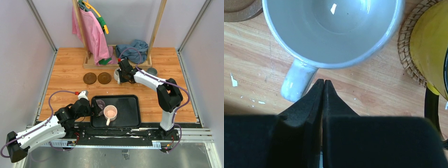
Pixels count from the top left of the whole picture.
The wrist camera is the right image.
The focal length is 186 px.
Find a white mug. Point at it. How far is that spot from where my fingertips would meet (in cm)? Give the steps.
Where the fingertips would meet: at (323, 84), depth ≈ 14.9 cm
White mug: at (333, 4), depth ≈ 18.3 cm
Ahead = object depth − fingertip depth = 18.3 − 14.9 = 3.4 cm
Right of the fingertips ≈ 0.8 cm
Down from the fingertips ≈ -7.5 cm
Straight-line distance = √(ahead² + right² + down²) = √(3.4² + 0.8² + (-7.5)²) = 8.3 cm
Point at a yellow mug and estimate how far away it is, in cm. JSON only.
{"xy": [438, 42], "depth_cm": 11.6}
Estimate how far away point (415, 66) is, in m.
0.19
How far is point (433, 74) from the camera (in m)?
0.13
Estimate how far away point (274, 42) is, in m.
0.21
